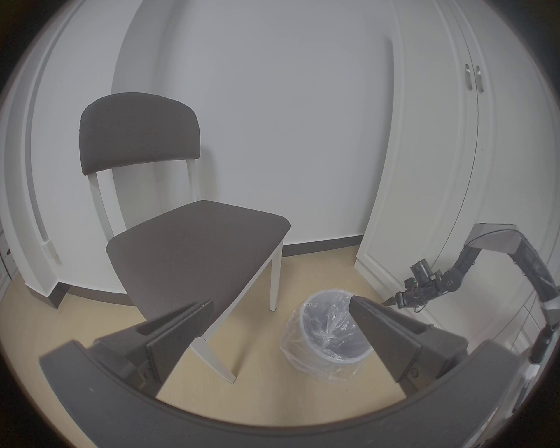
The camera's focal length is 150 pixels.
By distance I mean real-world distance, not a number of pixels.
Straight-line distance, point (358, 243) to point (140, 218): 136 cm.
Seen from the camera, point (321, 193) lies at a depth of 84 cm.
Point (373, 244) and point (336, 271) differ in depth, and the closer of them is point (373, 244).
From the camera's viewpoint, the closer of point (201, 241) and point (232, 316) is point (201, 241).
